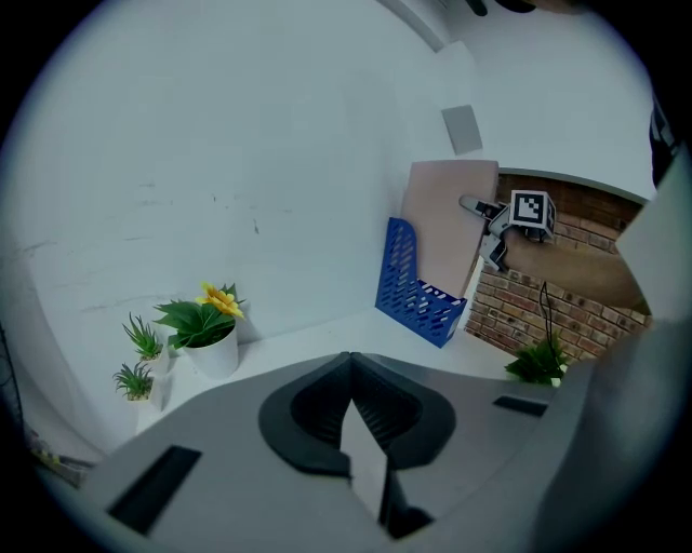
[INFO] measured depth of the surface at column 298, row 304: 39.0 cm
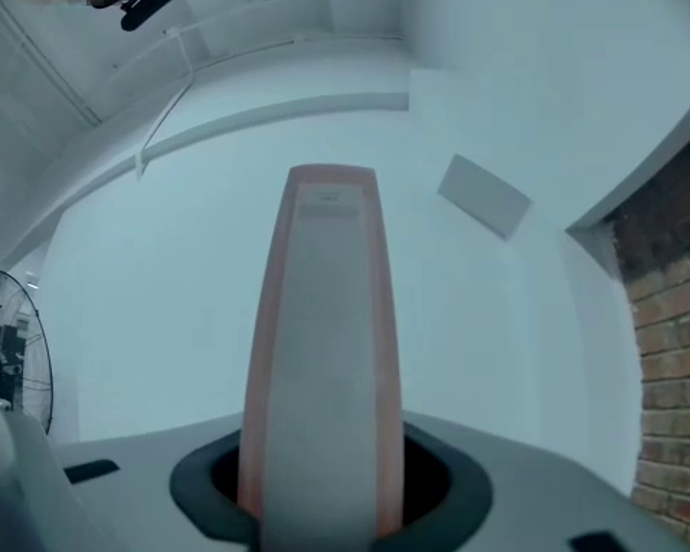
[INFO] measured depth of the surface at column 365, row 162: 66.2 cm
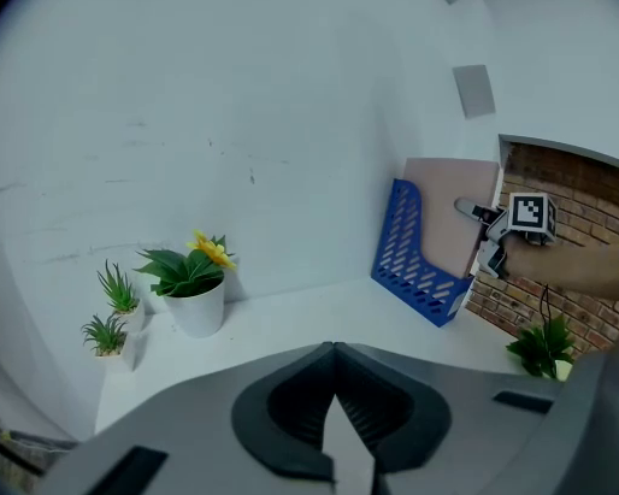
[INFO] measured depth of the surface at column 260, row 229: 36.4 cm
